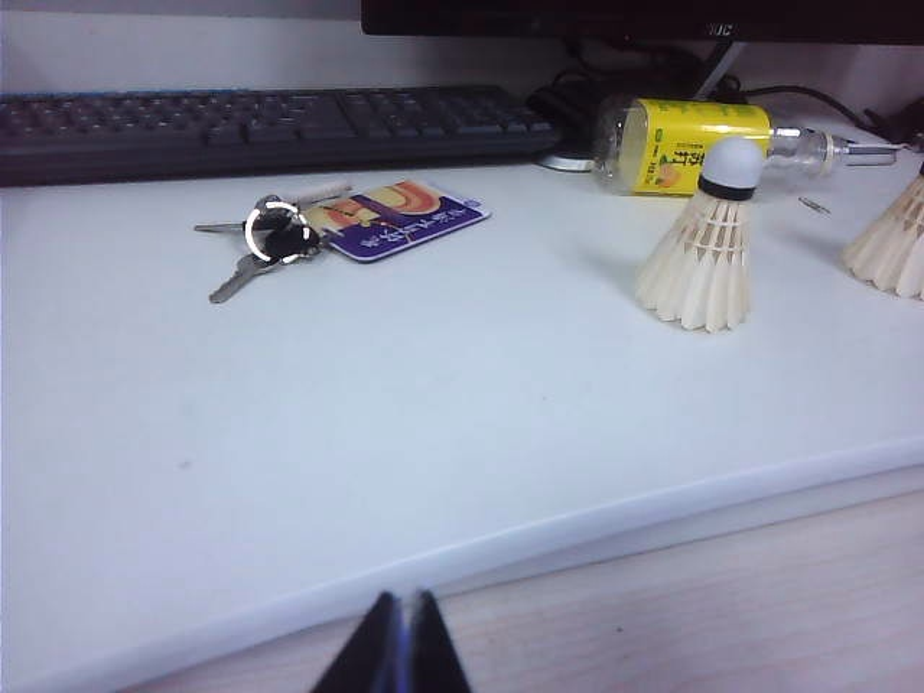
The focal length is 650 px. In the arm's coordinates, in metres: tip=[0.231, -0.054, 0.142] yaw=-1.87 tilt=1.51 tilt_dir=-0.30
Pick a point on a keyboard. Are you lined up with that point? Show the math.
Keyboard: pixel (126, 136)
Spot straight below the gripper: below the picture
Error right in the picture ≈ -0.210 m
Error up in the picture ≈ 0.356 m
Picture right, in the arm's axes = (cos(yaw), sin(yaw)) = (cos(-1.87), sin(-1.87)) = (-0.295, -0.956)
Picture up, in the arm's axes = (-sin(yaw), cos(yaw)) = (0.956, -0.295)
Move = error right · picture right + error up · picture up = -0.210 · (-0.295, -0.956) + 0.356 · (0.956, -0.295) = (0.402, 0.096) m
Target = tip + move = (0.231, -0.054) + (0.402, 0.096) = (0.633, 0.042) m
Distance to move = √(0.402² + 0.096²) = 0.413 m
Lined up (within 0.02 m)? 0.413 ≥ 0.02, so no
